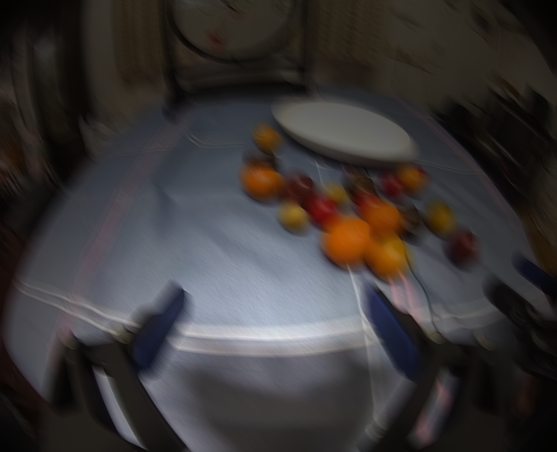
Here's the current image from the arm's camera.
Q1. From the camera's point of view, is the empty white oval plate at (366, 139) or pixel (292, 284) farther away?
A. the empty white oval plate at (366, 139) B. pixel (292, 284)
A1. A

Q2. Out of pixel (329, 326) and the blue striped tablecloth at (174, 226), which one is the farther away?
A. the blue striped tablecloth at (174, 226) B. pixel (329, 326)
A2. A

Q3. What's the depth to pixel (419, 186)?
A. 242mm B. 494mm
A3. A

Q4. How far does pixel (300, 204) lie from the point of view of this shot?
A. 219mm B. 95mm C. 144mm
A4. A

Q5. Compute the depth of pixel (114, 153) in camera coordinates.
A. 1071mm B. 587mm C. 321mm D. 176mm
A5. C

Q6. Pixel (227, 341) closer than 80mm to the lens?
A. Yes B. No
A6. B

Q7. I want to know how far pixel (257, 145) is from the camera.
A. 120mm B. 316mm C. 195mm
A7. B

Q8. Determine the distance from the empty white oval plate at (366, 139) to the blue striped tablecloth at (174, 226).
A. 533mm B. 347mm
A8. B

